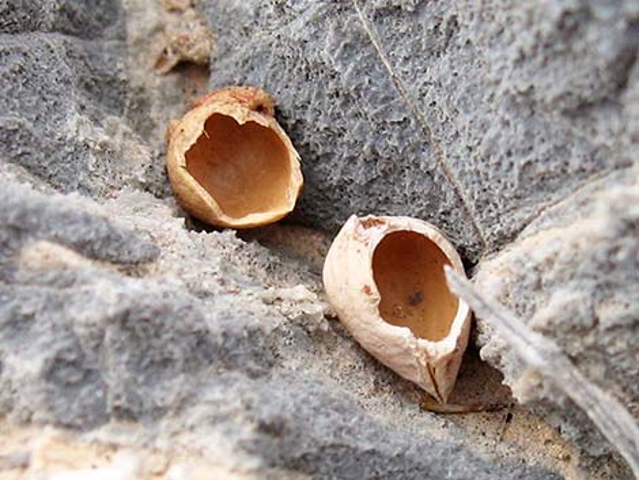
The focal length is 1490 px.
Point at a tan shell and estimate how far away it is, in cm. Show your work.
Location: (400, 297)
Opposite edges: (355, 216), (450, 390)
Size in pixels = sqrt((450 - 355)^2 + (390 - 216)^2) = 198 px
Physical size ≈ 1.8 cm
Depth = focal length * physical size / size in pixels = 1490 * 1.8 / 198 = 13.5 cm
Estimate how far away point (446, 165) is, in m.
0.137
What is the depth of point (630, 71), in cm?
11.8
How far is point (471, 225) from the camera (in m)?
0.137
